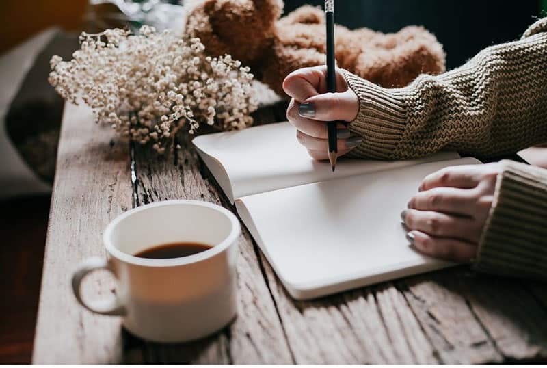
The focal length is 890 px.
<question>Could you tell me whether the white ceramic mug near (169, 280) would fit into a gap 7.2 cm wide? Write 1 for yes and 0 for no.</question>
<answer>0</answer>
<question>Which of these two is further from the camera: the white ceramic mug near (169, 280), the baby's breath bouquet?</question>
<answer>the baby's breath bouquet</answer>
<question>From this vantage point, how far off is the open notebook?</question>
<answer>69.1 cm</answer>
